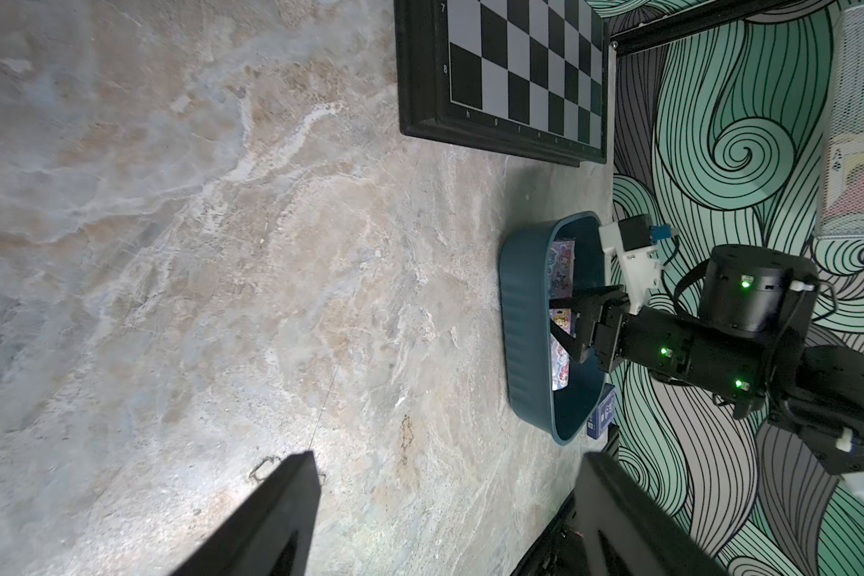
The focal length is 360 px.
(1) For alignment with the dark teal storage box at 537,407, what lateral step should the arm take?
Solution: Right: 9.8 cm.
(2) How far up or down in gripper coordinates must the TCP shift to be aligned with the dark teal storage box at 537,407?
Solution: Down: 21.8 cm.
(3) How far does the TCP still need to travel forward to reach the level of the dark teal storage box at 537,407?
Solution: 21.9 cm.
